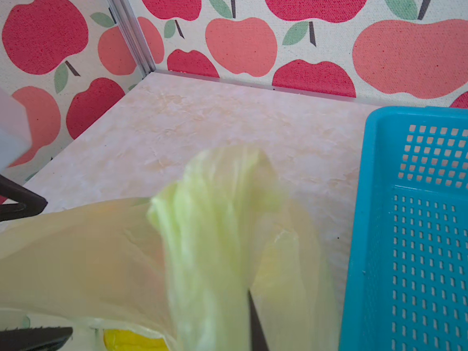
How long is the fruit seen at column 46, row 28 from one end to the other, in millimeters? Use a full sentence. The true length of the fruit seen at column 46, row 28, not its pixel size, is 179 mm.
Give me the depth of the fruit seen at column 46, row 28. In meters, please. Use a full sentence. Measured from the camera, the fruit seen at column 46, row 28 is 0.594 m away.
